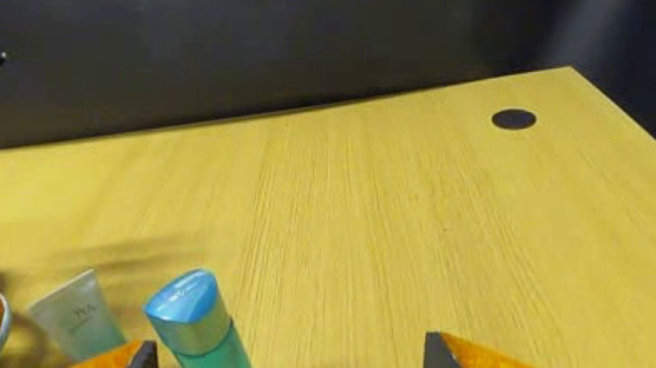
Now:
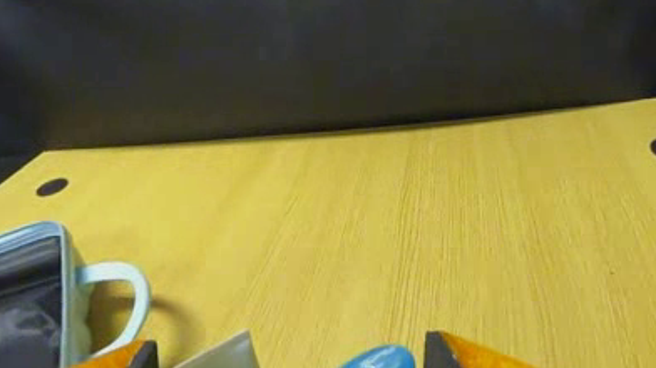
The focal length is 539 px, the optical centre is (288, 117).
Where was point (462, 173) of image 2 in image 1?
[314, 153]
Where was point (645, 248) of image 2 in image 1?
[483, 209]
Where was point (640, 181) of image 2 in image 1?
[480, 152]
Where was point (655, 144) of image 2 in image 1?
[496, 117]
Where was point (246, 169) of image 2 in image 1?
[118, 161]
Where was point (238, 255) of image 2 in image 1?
[110, 235]
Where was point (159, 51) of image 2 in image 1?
[35, 54]
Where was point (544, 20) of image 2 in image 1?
[388, 11]
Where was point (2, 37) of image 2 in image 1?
out of view
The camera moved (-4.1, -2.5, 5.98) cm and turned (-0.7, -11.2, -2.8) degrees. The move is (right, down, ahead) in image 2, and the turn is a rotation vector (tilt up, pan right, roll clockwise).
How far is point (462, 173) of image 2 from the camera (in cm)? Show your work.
In image 1: (314, 153)
Lens distortion: too large to triangulate
Estimated depth ≈ 59.8 cm
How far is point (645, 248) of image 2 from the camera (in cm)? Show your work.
In image 1: (483, 209)
Lens distortion: too large to triangulate
Estimated depth ≈ 39.7 cm
